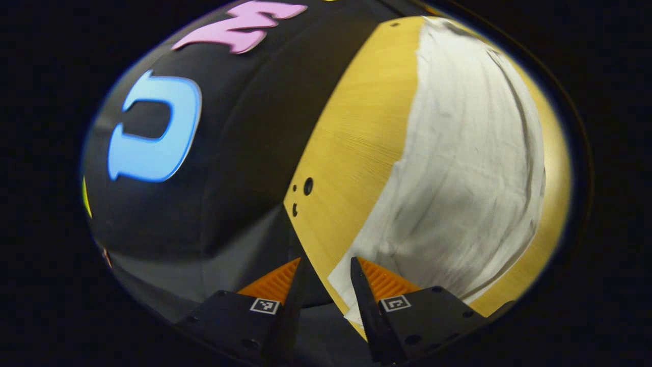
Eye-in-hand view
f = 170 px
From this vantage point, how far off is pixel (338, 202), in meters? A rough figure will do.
around 0.34 m

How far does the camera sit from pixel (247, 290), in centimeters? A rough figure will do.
around 8 cm

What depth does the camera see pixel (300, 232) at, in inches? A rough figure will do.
around 18 in

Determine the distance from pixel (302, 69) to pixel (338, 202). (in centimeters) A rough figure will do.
around 43 cm

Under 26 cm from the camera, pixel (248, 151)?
no

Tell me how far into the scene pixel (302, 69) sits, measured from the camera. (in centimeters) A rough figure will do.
around 35 cm

